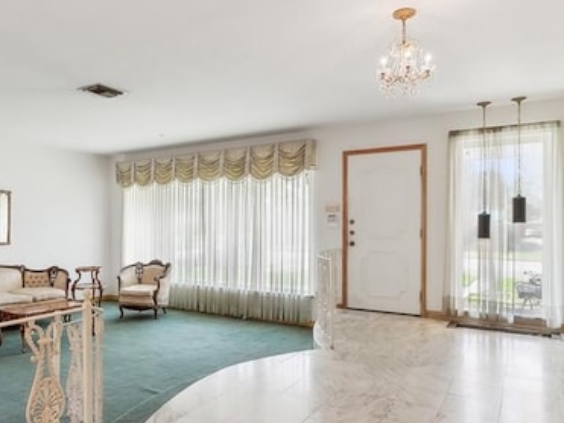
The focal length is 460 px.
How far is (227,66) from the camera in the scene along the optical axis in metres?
3.94

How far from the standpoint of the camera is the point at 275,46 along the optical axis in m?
3.57

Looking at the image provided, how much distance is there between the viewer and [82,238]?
7907 mm

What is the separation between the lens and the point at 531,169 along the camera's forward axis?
5.67m

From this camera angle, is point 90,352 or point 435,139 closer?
point 90,352

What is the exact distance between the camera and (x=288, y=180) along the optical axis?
6.76m

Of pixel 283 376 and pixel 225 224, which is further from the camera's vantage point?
pixel 225 224

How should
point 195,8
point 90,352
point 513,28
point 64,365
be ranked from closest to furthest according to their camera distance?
point 90,352
point 195,8
point 513,28
point 64,365

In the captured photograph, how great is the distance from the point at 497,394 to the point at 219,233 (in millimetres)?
4631

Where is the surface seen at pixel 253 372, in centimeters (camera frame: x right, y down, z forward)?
(-28, 145, 408)

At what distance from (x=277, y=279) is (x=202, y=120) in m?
2.52

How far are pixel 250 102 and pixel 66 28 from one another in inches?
93.2

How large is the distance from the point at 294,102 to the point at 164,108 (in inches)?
58.2

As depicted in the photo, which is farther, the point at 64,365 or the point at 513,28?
the point at 64,365

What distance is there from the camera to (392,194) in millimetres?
6236

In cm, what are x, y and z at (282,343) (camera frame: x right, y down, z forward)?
(-2, 153, 529)

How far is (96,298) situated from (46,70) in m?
4.83

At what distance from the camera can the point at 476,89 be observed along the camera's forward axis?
4.97 metres

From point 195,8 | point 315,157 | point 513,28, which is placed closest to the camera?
point 195,8

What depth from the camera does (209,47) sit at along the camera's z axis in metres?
3.53

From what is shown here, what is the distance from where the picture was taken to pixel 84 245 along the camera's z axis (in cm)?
794

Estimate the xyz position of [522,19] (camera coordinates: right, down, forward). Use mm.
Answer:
(1581, -1284, 3337)

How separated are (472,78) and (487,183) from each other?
163 cm
